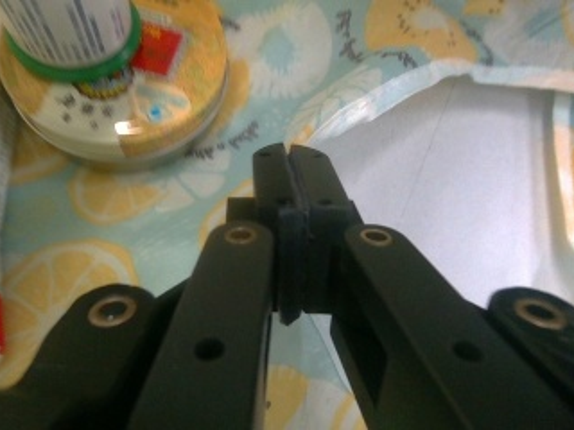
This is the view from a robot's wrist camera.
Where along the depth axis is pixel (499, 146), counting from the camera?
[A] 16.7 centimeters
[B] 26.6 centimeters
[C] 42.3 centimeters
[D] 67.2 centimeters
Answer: A
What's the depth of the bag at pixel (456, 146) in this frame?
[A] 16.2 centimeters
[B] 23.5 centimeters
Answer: A
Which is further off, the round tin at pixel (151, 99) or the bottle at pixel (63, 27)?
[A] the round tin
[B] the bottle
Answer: A
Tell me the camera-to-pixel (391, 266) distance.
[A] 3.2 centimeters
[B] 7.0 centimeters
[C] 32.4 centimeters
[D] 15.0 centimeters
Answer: B
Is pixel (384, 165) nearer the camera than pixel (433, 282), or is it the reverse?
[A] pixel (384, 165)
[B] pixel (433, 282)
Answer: B
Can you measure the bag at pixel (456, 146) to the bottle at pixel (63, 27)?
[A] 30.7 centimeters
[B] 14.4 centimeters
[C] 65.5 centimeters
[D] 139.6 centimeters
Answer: B
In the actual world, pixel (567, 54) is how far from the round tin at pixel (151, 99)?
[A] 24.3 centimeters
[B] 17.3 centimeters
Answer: B
